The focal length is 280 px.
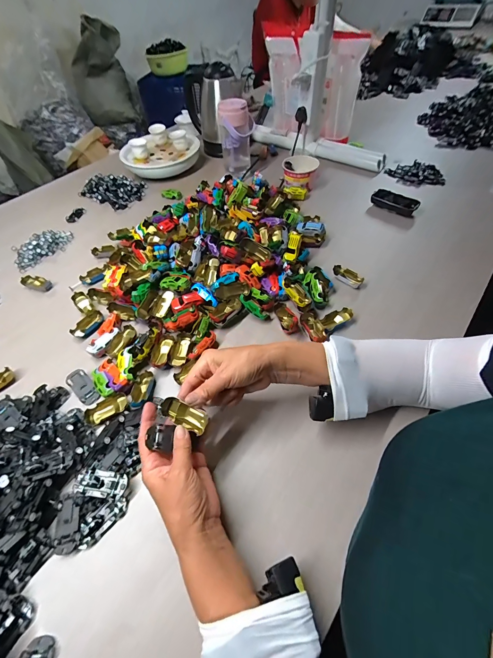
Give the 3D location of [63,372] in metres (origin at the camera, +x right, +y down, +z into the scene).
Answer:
(-0.317, 0.075, 0.492)

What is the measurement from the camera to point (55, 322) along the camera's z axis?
575 mm

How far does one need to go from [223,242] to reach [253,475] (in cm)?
45.5

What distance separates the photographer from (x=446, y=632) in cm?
16.3

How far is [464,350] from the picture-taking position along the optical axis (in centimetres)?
33.6

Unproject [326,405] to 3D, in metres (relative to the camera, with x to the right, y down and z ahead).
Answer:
(0.103, 0.099, 0.369)

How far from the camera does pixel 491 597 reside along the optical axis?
6.17 inches

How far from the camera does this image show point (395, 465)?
0.267m

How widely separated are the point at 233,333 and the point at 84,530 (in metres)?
0.344

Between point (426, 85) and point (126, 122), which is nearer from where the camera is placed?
point (426, 85)

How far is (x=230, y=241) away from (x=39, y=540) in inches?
21.53

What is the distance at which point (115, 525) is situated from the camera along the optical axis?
1.171 feet

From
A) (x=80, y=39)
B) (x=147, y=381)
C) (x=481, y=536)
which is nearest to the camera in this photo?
(x=481, y=536)

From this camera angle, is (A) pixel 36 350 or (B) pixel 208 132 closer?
(A) pixel 36 350

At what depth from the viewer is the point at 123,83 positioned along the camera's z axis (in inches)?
74.67

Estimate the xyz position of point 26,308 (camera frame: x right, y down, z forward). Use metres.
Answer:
(-0.464, -0.042, 0.602)

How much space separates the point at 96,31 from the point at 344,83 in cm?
170.5

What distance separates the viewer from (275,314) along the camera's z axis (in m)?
0.537

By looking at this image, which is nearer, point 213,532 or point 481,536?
point 481,536

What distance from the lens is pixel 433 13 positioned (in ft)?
2.728

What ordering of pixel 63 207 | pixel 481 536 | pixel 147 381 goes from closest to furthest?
1. pixel 481 536
2. pixel 147 381
3. pixel 63 207

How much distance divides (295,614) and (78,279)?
67.1cm

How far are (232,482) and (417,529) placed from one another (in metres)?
0.236
